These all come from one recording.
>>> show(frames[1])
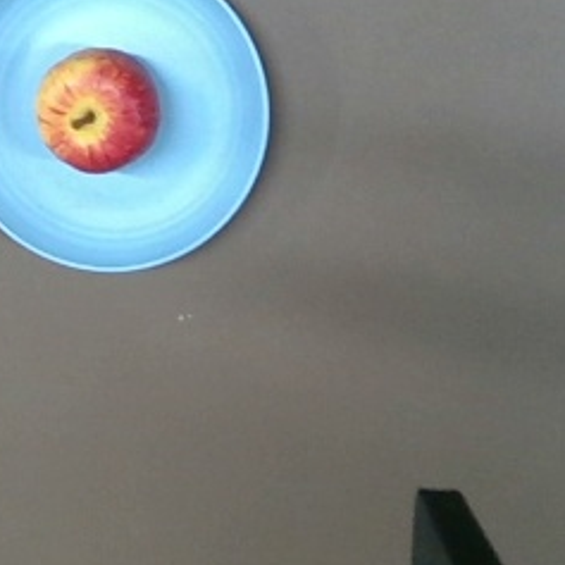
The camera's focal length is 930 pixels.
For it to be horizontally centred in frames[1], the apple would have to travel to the right.
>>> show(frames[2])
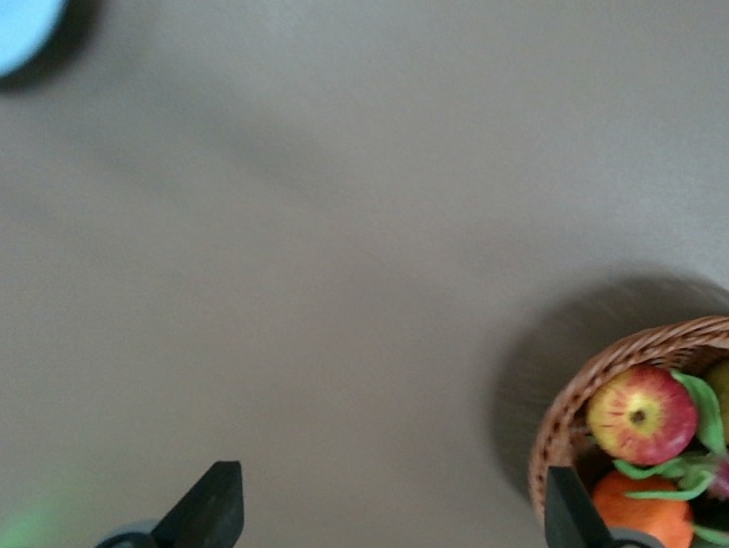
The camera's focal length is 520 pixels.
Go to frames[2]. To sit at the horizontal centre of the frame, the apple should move left.
